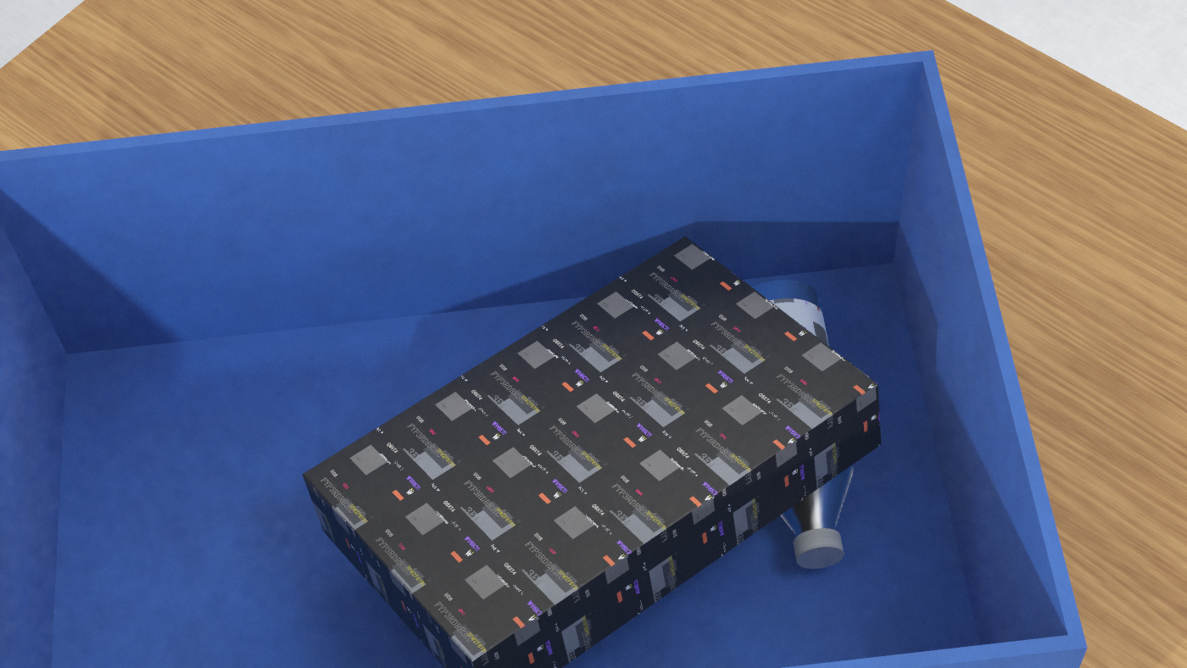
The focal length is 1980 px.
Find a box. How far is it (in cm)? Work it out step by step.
Pixel: (594, 464)
Opposite edges: (385, 600), (812, 334)
Size in pixels = sqrt((812 - 385)^2 + (600 - 334)^2) = 503 px
Physical size: about 30.9 cm
Distance = focal length * physical size / size in pixels = 1980 * 30.9 / 503 = 121.6 cm
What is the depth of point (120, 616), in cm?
127.4
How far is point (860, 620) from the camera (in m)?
1.25
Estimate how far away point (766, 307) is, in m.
1.25
